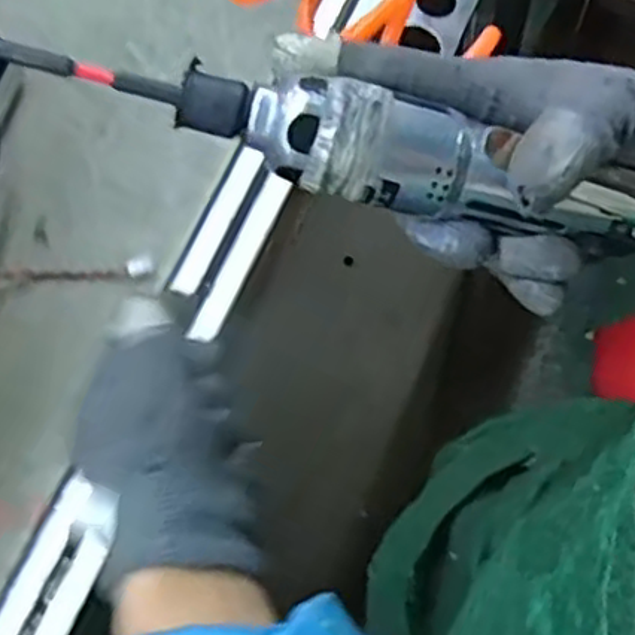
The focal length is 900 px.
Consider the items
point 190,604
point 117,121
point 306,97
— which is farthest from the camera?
point 117,121

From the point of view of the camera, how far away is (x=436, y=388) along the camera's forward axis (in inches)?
50.78

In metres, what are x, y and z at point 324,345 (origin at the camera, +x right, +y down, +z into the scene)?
(0.012, 0.037, 1.267)

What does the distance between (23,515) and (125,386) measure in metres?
0.21

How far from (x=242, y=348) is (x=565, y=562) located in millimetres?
993

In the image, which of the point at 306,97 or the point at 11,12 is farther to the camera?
the point at 11,12

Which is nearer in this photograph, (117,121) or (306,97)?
(306,97)

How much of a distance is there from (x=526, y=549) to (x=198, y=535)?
0.404ft

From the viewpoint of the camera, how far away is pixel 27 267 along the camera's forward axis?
574 millimetres

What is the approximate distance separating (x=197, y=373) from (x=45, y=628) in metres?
0.23

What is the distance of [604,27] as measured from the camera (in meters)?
1.11

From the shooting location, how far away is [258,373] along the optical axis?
1243 mm

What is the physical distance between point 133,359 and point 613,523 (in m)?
0.21

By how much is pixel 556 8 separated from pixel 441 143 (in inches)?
35.59

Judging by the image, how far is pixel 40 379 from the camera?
1.864 ft

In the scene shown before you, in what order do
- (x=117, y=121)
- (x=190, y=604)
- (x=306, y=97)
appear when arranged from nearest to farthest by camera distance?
(x=306, y=97), (x=190, y=604), (x=117, y=121)

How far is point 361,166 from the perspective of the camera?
0.31m

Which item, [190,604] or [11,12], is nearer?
[190,604]

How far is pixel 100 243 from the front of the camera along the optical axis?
1.900ft

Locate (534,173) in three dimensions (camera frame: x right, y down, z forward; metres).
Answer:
(0.071, -0.047, 0.285)

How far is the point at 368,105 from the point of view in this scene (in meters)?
0.31

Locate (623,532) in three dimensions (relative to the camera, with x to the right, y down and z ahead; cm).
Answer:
(8.2, 5.7, 23.8)

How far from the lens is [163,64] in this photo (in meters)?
0.62
